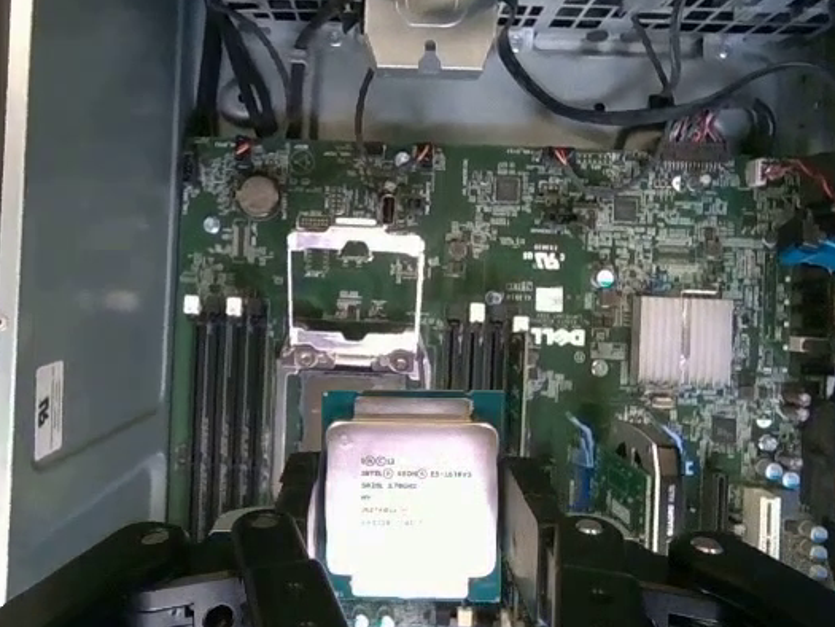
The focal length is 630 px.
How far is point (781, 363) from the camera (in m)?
0.304
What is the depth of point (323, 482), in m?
0.147
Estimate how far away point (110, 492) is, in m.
0.254
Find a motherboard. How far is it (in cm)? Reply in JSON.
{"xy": [600, 236], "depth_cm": 30.7}
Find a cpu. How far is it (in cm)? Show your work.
Location: (411, 489)
Edges: (406, 598), (409, 394)
Span in the image = √((409 - 406)² + (598 - 394)²) = 204 px
True span ≈ 4.9 cm
Depth = focal length · true span / span in the image = 630 · 4.9 / 204 = 15.1 cm
